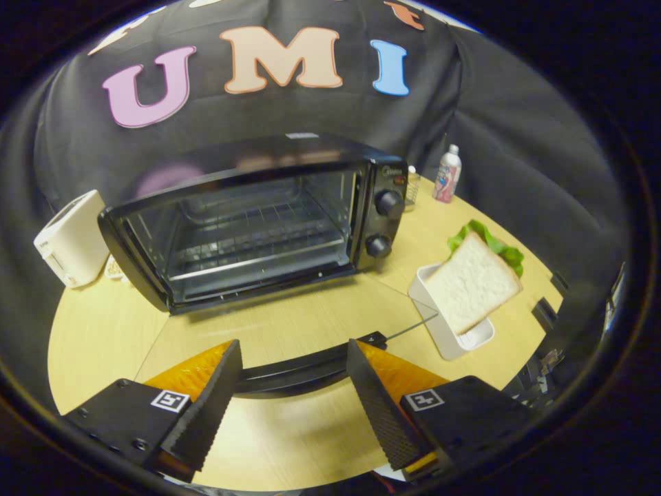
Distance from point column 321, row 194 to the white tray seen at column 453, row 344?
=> approx. 31.7 centimetres
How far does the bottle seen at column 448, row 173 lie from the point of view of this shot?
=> approx. 54.7 centimetres
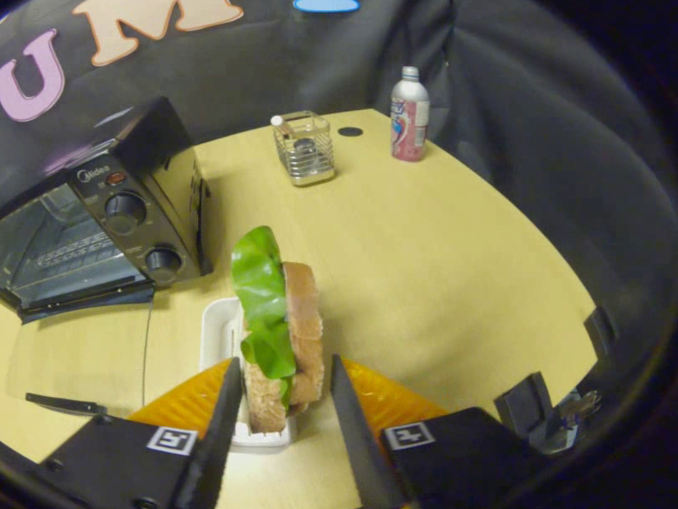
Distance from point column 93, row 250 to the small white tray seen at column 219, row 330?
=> approx. 25.6 centimetres
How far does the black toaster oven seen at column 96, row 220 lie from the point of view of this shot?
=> approx. 16.7 centimetres
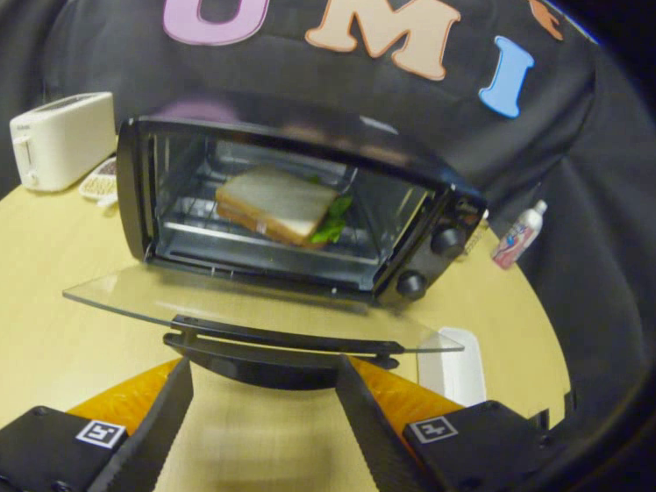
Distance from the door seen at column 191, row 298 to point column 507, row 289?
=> approx. 60.4 centimetres
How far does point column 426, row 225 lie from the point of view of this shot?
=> approx. 27.4 centimetres
